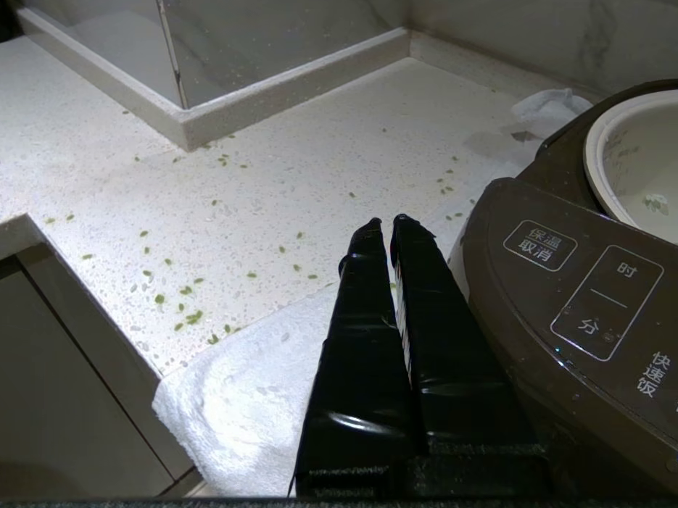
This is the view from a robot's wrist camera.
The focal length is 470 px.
Comparing the spot at (x=668, y=331) and the spot at (x=258, y=143), the more distant object is the spot at (x=258, y=143).
The spot at (x=489, y=224) sits 18 cm from the camera.
From where the picture was taken, the spot at (x=648, y=472) is about 12 cm away.
The distance from the camera to the spot at (x=11, y=343) is 56 cm.
Between the spot at (x=302, y=21) and the spot at (x=547, y=199), the nearer to the camera turns out to be the spot at (x=547, y=199).
The distance of the spot at (x=302, y=21) from the spot at (x=547, y=199) is about 52 cm.
